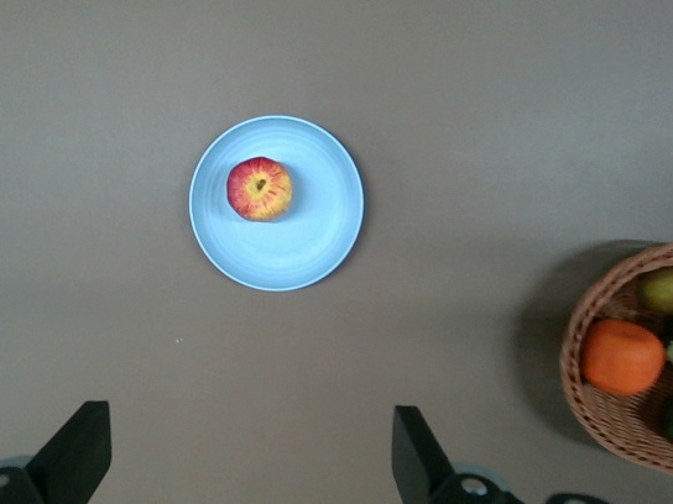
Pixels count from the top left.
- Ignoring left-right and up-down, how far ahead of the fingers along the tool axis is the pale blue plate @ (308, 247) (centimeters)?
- about 40.2 cm
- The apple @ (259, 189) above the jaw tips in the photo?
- yes
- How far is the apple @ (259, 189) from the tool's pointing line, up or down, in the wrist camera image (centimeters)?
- up 9.8 cm
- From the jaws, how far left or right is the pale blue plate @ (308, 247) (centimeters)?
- right 4.0 cm
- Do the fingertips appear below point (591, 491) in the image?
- no
